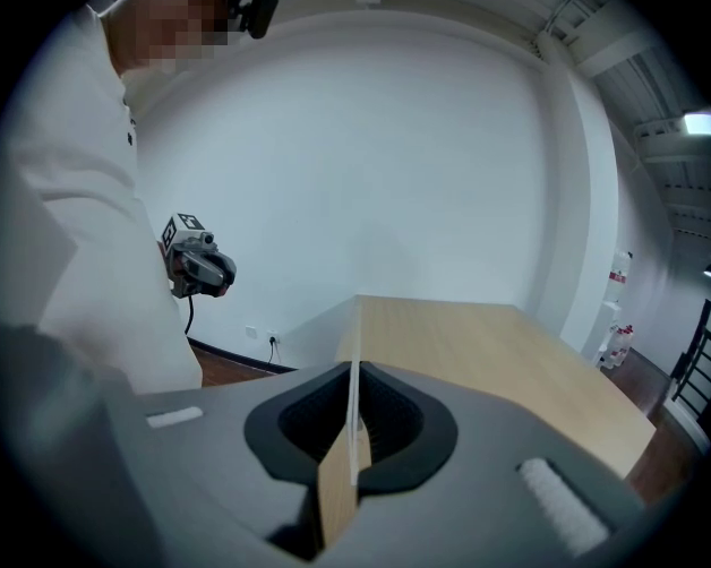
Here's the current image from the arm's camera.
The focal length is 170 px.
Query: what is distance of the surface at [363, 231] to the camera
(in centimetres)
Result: Estimated at 86.8 centimetres.
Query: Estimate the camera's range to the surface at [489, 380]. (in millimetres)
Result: 360 millimetres, roughly.
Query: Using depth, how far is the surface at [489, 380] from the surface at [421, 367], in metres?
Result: The distance is about 0.197 metres.
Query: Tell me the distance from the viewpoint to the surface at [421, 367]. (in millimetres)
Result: The surface at [421, 367] sits about 437 millimetres away.
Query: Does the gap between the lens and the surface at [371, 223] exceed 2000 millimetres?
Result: No.
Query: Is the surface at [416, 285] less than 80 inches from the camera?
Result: Yes.
